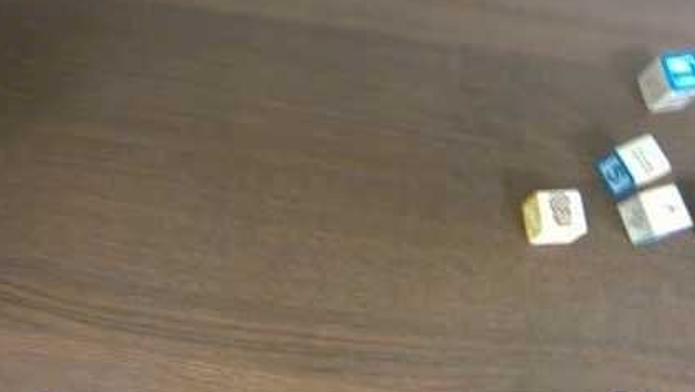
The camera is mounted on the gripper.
**How far from the camera would you say the spot at pixel <418, 42> is? Round it. Say it as you would aloud.**
forty-five centimetres

**Tell me the distance between the camera and the spot at pixel <561, 374>. Round it. Say it as you would aloud.**
thirty-six centimetres

**Is the spot at pixel <357, 87> less than 21 centimetres away from where the picture was taken? True or false?**
false

